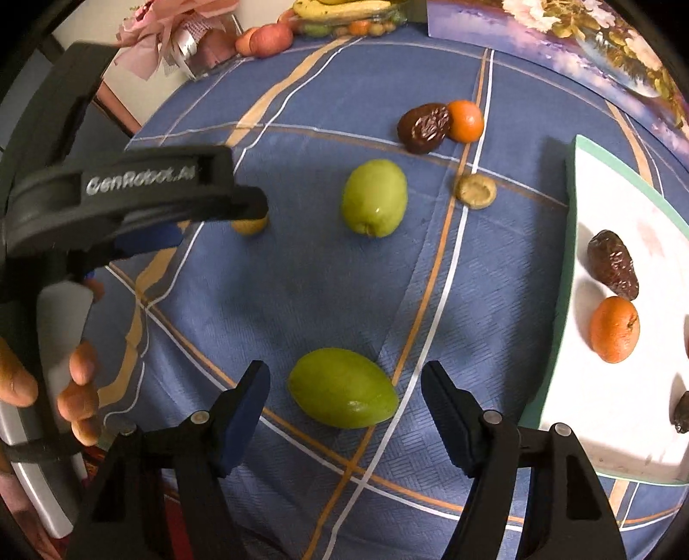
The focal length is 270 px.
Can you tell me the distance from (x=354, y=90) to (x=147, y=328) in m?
0.303

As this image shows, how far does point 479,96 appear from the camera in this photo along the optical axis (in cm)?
17.6

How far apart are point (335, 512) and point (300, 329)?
4.50 inches

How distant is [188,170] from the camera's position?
0.229 ft

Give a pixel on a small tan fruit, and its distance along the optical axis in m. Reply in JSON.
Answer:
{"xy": [476, 191], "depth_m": 0.137}

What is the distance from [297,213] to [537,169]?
19.0 cm

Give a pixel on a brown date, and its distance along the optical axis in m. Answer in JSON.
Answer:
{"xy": [424, 127], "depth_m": 0.146}

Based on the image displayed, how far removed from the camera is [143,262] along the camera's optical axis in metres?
0.211

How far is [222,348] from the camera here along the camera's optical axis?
163 millimetres

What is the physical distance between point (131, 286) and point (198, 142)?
0.188 meters

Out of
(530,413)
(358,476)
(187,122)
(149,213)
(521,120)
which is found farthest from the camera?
(187,122)

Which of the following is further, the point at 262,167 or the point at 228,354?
the point at 262,167

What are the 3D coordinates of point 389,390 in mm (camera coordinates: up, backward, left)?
(-45, -118, -22)

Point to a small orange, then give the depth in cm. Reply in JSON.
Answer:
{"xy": [465, 120], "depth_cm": 14.4}

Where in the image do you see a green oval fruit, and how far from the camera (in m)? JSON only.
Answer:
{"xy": [342, 387], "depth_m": 0.110}

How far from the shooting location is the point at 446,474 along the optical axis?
11.1 cm

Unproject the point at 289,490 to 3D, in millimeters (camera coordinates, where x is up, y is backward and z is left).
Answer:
(-116, -124, 32)

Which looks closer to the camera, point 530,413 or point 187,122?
point 530,413

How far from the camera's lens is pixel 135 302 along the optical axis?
19.8cm

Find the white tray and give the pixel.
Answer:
(603, 207)

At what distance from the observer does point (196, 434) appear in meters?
0.063

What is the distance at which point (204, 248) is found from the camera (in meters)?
0.192
